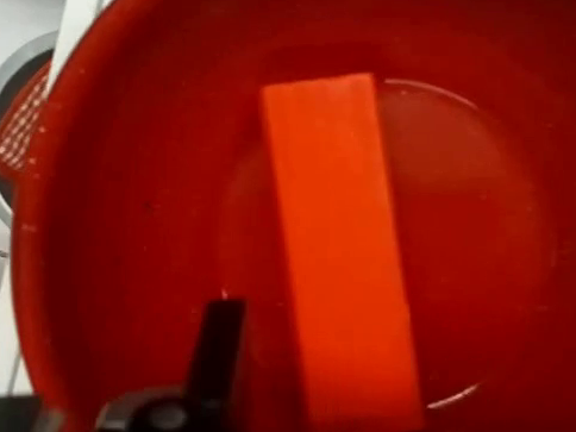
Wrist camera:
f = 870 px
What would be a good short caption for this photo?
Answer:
A bright orange block rests inside a round red container.
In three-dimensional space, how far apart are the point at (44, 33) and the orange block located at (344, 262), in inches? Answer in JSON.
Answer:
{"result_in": 19.0}
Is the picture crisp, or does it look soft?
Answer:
It looks soft and somewhat blurry, without much fine detail.
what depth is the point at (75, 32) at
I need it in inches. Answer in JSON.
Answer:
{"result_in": 9.5}
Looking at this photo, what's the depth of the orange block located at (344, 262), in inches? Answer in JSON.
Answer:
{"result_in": 8.4}
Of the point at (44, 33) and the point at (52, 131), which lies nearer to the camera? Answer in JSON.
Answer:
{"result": "point at (52, 131)"}
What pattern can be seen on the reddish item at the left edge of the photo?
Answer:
It has a light-coloured checked or grid-like pattern.
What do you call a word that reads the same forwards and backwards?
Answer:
A palindrome
